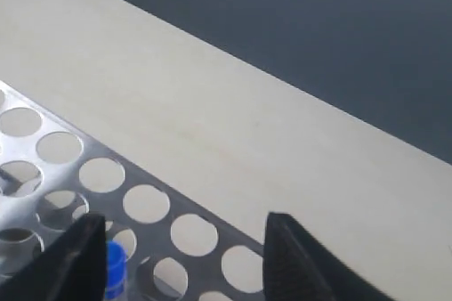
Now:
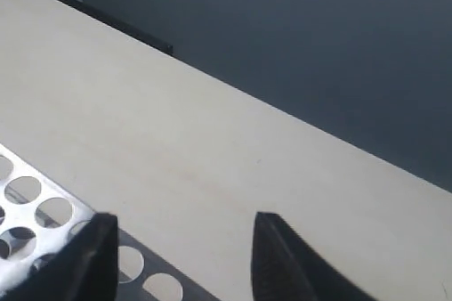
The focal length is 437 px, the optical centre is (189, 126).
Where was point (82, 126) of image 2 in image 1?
[67, 78]
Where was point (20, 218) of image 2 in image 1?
[19, 152]
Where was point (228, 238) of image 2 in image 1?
[233, 197]
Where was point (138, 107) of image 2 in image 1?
[128, 62]
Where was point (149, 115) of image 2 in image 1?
[141, 71]
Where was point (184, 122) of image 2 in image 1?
[178, 80]
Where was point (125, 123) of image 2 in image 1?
[115, 77]
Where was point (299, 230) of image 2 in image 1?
[305, 191]
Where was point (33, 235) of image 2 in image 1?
[34, 172]
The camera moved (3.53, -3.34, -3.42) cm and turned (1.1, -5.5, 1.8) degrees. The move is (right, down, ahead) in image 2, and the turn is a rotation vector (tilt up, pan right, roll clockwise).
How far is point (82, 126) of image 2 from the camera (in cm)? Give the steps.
Same point in image 1: (67, 78)
Lens distortion: small
Without the rotation = (67, 78) rotated by (-1.1, 5.5, -1.8) degrees = (110, 91)
Disparity in y = 91 − 126 = -35 px
Pixels from centre = 91 − 126 = -35 px
Depth = (focal length × move down − pixels from centre × move ahead) / disparity = (437 × (-3.34) − (-35) × (-3.42)) / (-35) = (-1459.58 − 119.7) / (-35) = -1579.28 / (-35) = 45.1 cm
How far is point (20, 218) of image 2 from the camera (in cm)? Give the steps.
Same point in image 1: (19, 152)
Lens distortion: small
Without the rotation = (19, 152) rotated by (-1.1, 5.5, -1.8) degrees = (66, 164)
Disparity in y = 164 − 218 = -54 px
Pixels from centre = 164 − 126 = 38 px
Depth = (focal length × move down − pixels from centre × move ahead) / disparity = (437 × (-3.34) − 38 × (-3.42)) / (-54) = (-1459.58 − (-129.96)) / (-54) = -1329.62 / (-54) = 24.6 cm
